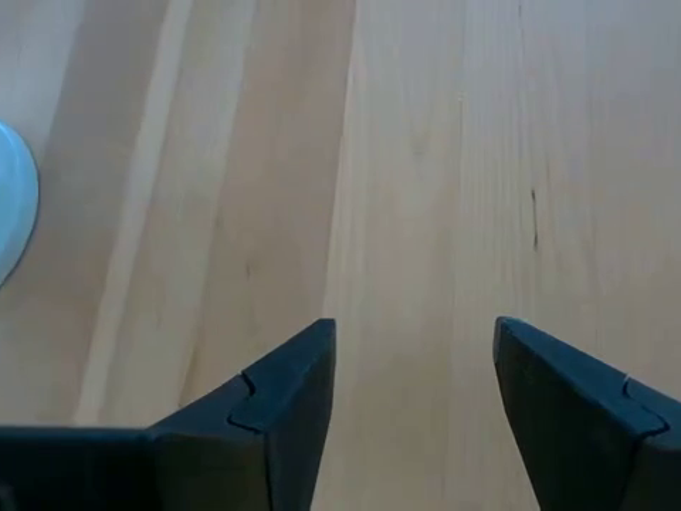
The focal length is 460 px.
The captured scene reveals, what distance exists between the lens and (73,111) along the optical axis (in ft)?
0.737

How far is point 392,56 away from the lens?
0.195 m

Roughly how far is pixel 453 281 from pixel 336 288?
0.043 meters

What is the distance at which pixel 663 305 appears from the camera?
147 millimetres

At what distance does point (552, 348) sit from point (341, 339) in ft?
0.305

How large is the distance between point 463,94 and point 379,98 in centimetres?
3.4

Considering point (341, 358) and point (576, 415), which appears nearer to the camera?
point (576, 415)

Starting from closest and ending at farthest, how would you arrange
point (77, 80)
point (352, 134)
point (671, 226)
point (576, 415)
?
1. point (576, 415)
2. point (671, 226)
3. point (352, 134)
4. point (77, 80)

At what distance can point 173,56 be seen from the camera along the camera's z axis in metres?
0.220

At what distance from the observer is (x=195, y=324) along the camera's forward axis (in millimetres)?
181

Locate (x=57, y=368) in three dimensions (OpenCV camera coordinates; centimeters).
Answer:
(-11.4, 4.6, 18.9)

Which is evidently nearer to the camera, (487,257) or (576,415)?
(576,415)

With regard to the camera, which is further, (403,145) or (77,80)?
(77,80)

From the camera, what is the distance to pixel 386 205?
0.178m

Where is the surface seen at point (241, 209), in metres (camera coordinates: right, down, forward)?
(-0.040, -0.019, 0.190)

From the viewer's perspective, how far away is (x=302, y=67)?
20.3 centimetres

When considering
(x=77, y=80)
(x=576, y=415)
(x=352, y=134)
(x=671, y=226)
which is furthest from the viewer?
(x=77, y=80)

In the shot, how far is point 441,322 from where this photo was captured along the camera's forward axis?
16.1cm

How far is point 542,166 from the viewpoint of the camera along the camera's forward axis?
16.8cm

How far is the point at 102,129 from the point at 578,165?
0.677ft

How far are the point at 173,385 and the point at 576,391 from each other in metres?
0.150

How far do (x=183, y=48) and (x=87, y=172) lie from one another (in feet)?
0.239

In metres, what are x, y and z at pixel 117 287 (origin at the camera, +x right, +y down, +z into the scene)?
(-0.092, 0.013, 0.193)
